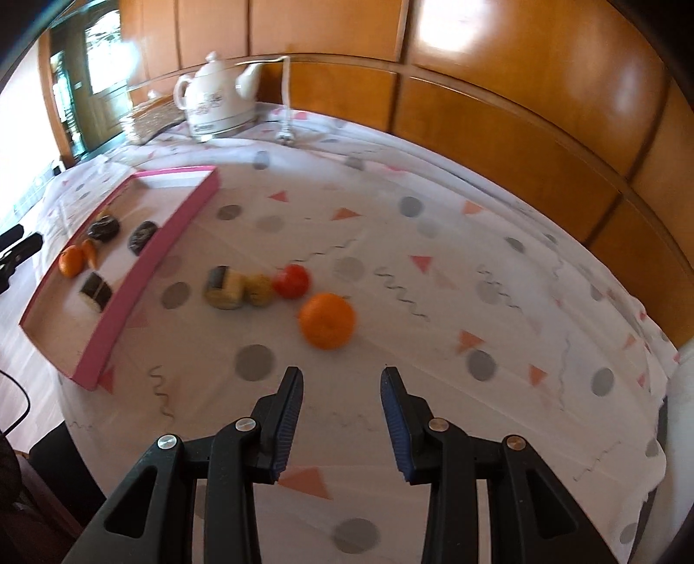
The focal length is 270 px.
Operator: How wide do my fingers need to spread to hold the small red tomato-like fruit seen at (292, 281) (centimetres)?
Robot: 3.0 centimetres
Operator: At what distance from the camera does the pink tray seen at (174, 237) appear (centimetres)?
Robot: Depth: 24.1 centimetres.
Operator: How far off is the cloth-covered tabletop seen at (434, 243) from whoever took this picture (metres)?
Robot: Its depth is about 0.281 metres.
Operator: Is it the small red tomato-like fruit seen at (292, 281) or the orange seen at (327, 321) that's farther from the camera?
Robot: The farther one is the small red tomato-like fruit.
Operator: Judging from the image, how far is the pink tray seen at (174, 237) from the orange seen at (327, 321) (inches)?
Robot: They're about 7.8 inches apart.
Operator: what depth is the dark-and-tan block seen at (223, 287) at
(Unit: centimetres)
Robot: That's 19.0 centimetres.
